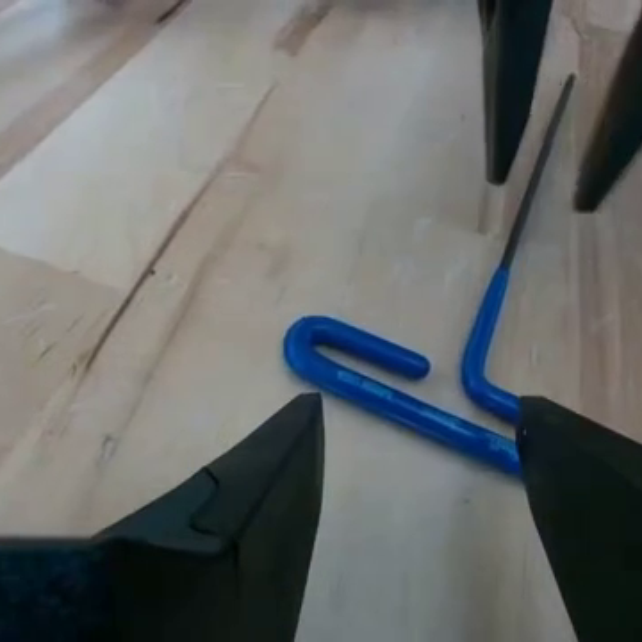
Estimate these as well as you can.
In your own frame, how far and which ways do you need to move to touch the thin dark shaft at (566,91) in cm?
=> 6.6 centimeters right; 6.2 centimeters up; 14.5 centimeters forward
